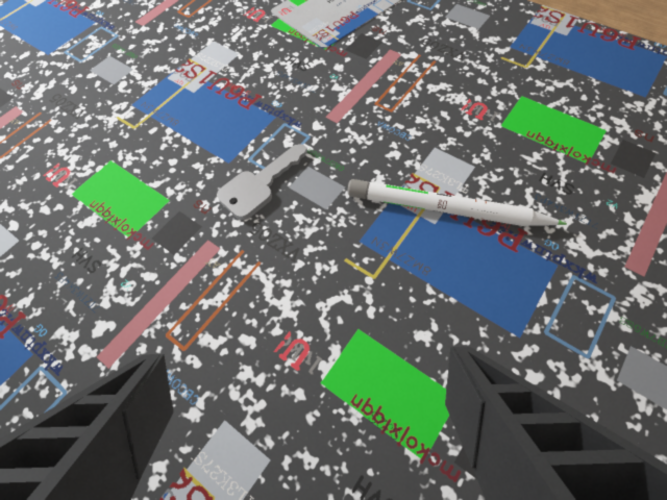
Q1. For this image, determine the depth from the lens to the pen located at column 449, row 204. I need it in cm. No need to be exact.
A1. 17 centimeters

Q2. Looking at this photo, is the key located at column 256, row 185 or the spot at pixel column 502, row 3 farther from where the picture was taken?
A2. The spot at pixel column 502, row 3

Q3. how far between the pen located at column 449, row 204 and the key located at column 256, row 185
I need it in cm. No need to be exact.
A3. 9 centimeters

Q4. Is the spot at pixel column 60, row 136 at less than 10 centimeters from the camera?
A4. Nope

